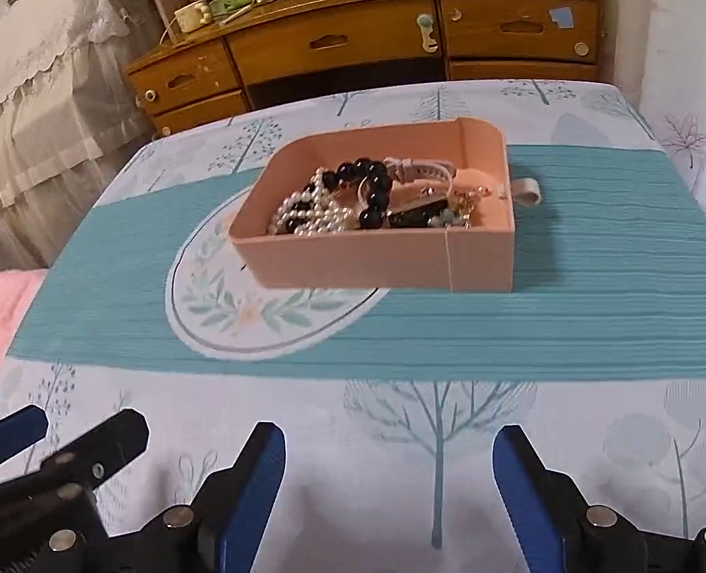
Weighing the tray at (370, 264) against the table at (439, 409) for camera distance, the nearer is the table.
